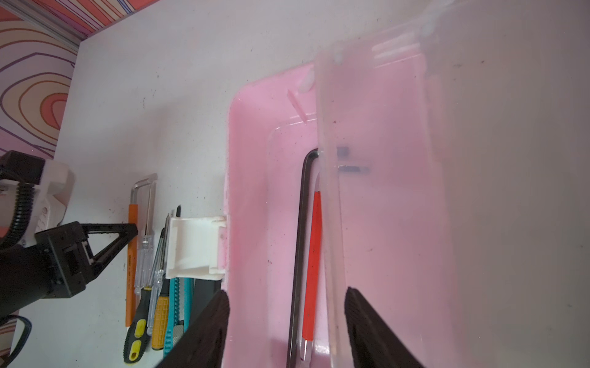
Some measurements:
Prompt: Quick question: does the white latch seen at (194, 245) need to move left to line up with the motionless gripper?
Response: No.

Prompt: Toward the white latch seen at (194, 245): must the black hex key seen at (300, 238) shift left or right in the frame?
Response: Left.

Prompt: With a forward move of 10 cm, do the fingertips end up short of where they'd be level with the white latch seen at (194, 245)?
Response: No.

